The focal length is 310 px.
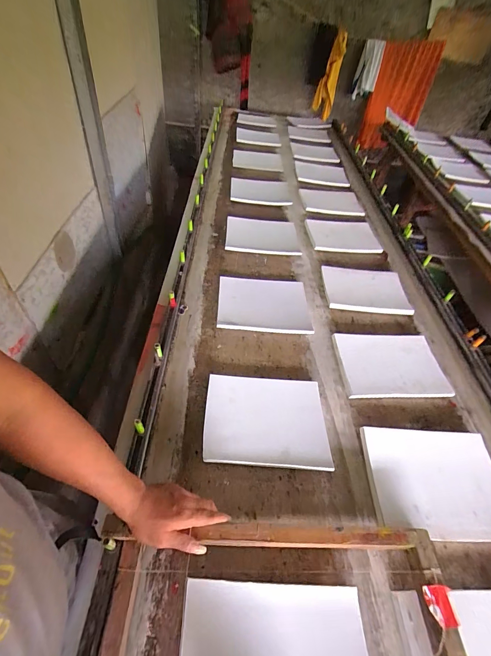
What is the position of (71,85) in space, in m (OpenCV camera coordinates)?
(-0.478, -0.665, 0.857)

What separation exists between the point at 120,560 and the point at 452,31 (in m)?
2.84

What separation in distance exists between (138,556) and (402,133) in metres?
2.37

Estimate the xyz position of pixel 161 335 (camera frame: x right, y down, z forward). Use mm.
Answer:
(-216, 18, 801)

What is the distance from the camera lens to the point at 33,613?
0.30 m

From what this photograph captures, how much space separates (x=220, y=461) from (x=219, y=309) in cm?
41.5

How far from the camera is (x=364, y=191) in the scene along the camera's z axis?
142.3 centimetres

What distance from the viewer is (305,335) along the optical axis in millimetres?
856

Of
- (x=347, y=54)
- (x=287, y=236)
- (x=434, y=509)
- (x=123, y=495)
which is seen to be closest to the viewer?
(x=123, y=495)

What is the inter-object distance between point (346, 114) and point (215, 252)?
2.01 metres

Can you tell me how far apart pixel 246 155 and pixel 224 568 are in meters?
1.57

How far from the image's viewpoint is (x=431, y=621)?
455mm

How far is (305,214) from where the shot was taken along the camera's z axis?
122.4cm

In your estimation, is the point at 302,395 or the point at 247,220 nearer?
the point at 302,395

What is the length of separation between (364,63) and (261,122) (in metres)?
0.78

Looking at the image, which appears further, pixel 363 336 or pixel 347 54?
pixel 347 54

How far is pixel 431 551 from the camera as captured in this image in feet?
1.66

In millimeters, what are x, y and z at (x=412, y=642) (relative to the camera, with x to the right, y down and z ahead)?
(247, 463, 461)

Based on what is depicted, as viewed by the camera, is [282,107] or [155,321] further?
[282,107]

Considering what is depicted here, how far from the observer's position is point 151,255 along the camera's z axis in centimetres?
134.2

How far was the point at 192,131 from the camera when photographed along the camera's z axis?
220.3cm

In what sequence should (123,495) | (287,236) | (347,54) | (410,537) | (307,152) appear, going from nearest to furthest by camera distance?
(123,495) < (410,537) < (287,236) < (307,152) < (347,54)

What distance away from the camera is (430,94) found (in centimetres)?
211.5
